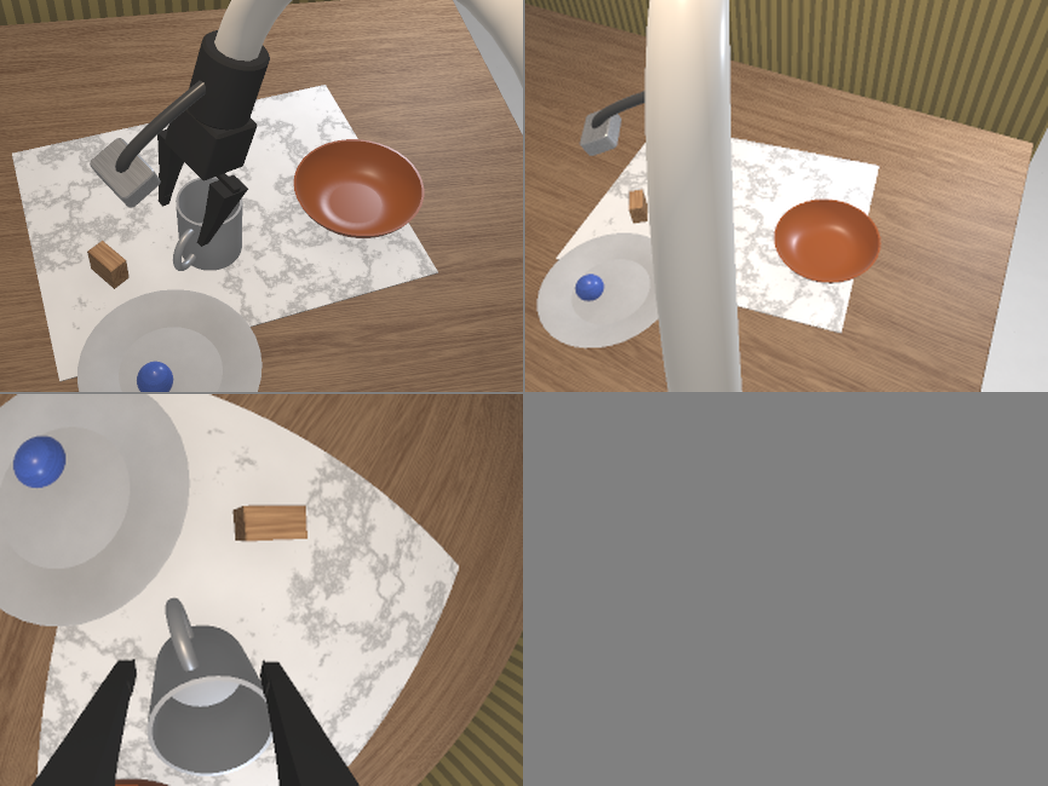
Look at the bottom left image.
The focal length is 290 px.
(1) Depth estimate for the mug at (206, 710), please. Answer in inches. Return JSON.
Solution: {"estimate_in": 9.1}
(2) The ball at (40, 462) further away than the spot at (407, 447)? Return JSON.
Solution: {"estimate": false}
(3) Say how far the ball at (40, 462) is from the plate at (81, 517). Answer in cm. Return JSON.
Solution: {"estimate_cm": 5.6}
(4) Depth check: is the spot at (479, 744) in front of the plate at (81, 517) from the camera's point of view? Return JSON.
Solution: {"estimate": false}
